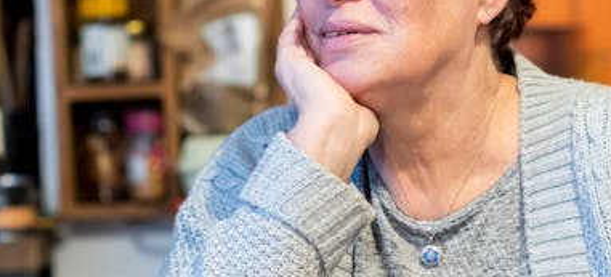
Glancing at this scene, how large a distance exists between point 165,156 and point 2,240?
0.99 feet

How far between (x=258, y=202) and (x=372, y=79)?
0.16 m

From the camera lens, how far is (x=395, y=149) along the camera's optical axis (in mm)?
1431

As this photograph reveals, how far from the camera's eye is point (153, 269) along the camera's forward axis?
2349 mm

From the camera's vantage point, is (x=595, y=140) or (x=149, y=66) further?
(x=149, y=66)

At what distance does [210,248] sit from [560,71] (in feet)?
3.71

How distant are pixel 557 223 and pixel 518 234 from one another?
0.16ft

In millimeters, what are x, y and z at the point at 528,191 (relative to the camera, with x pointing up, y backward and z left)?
(-49, -1372, -208)

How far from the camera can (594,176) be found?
52.8 inches

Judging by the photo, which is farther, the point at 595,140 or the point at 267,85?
the point at 267,85

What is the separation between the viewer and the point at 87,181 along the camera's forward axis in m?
2.39

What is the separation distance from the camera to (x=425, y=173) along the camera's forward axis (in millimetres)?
1424

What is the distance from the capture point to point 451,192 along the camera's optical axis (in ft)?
4.66

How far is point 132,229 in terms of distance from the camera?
235 cm

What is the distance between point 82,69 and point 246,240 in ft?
3.74

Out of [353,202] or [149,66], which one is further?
[149,66]

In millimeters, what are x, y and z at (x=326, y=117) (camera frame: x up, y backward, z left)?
(19, -1315, -19)

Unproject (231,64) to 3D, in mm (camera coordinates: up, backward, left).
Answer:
(116, -2283, 116)

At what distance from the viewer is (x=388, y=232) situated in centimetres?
141

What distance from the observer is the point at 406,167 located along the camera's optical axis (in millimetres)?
1433

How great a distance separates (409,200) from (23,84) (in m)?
1.24
